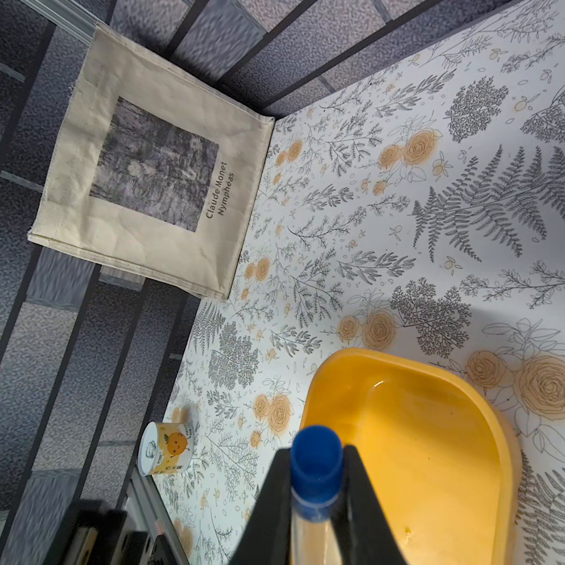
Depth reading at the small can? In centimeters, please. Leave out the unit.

49.5

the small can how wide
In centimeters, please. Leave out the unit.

8.6

